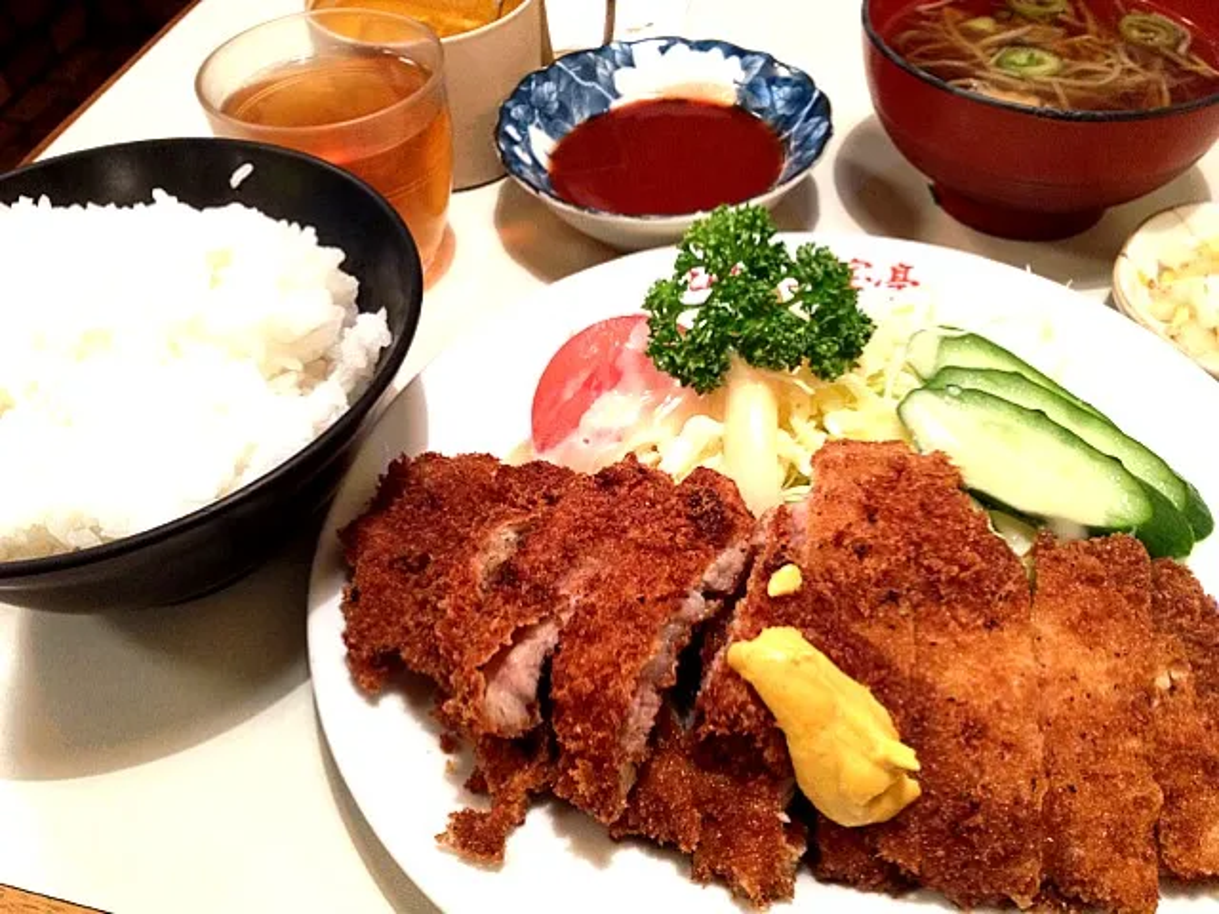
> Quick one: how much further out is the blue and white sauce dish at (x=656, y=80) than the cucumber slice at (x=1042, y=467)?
0.137 m.
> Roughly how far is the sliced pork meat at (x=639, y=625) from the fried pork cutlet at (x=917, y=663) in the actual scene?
0.059 m.
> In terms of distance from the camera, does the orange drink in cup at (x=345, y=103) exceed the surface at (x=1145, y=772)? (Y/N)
Y.
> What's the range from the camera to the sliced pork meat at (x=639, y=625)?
0.345 m.
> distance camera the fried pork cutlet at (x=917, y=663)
0.345 m.
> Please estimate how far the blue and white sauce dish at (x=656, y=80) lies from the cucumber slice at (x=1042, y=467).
0.204 m.
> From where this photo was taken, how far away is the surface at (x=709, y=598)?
0.360 m.
